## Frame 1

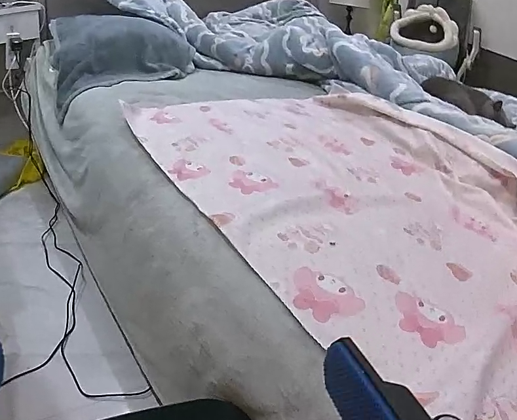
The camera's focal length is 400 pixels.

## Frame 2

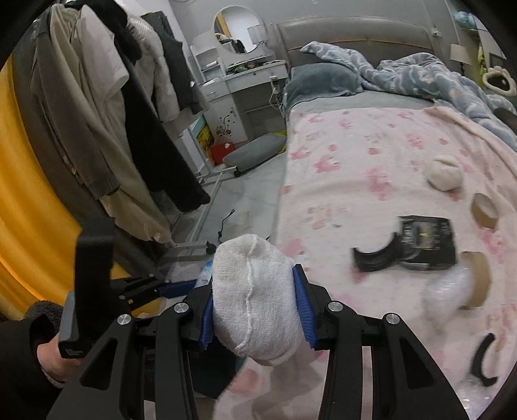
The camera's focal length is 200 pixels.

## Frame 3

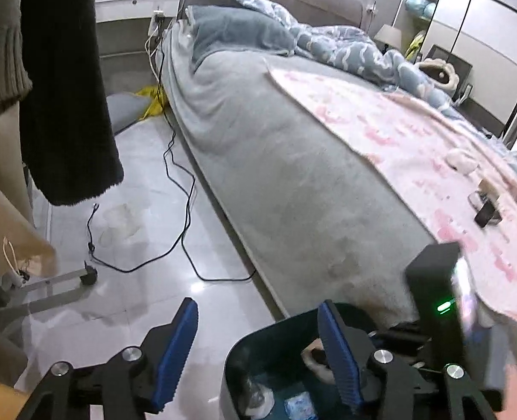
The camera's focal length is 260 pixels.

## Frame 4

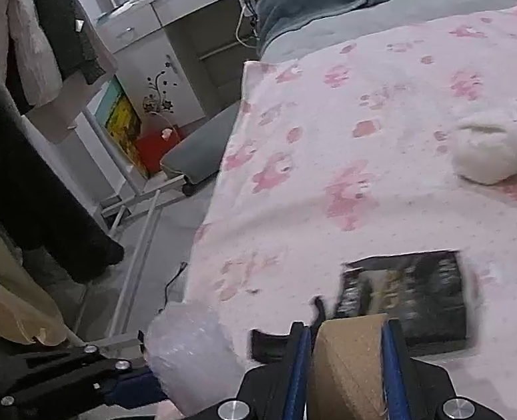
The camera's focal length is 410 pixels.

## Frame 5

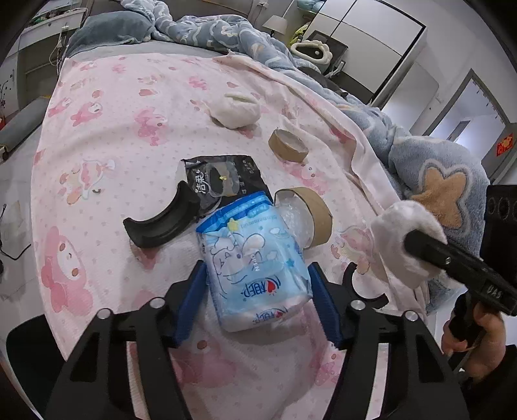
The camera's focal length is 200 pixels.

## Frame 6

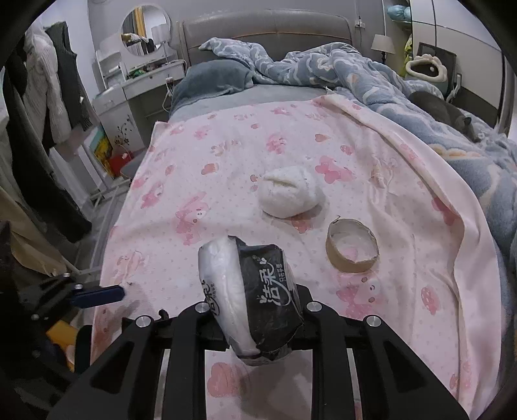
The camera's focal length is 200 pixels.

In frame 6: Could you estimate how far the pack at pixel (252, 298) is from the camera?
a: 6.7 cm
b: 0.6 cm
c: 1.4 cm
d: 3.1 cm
a
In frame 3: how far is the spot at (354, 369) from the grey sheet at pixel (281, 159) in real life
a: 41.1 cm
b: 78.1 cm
a
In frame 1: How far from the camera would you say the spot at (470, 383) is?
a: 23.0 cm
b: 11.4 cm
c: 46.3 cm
a
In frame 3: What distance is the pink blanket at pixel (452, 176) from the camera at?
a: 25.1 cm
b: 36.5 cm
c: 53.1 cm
b
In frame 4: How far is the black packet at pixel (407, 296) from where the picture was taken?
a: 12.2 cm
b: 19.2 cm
b
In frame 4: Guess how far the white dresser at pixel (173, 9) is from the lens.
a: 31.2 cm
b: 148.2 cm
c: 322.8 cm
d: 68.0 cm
b
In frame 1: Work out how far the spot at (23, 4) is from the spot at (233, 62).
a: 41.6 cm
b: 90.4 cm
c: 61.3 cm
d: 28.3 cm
b
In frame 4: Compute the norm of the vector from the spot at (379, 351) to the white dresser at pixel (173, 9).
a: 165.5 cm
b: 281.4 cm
a
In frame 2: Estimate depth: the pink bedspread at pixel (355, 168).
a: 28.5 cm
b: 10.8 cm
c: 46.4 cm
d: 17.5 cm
a
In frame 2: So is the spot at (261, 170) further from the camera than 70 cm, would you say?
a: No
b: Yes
b
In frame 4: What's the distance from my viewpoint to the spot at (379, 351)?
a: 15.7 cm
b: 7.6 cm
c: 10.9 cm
c
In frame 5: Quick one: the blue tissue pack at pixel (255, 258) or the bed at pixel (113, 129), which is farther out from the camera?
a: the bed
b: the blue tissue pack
a
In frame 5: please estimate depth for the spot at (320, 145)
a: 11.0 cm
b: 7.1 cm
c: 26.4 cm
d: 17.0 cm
c
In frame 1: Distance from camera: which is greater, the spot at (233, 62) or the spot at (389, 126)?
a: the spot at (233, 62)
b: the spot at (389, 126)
a
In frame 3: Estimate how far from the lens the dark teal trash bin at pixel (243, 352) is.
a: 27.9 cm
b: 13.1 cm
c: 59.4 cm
a
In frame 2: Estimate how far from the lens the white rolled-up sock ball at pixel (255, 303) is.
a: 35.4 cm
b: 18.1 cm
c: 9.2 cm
c
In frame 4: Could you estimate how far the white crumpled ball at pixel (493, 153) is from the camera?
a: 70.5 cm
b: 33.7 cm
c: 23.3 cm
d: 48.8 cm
c
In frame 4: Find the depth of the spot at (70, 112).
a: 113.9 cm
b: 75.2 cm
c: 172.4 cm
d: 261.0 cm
a
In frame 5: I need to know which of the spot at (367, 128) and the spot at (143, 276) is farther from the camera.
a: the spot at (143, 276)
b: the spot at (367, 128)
b
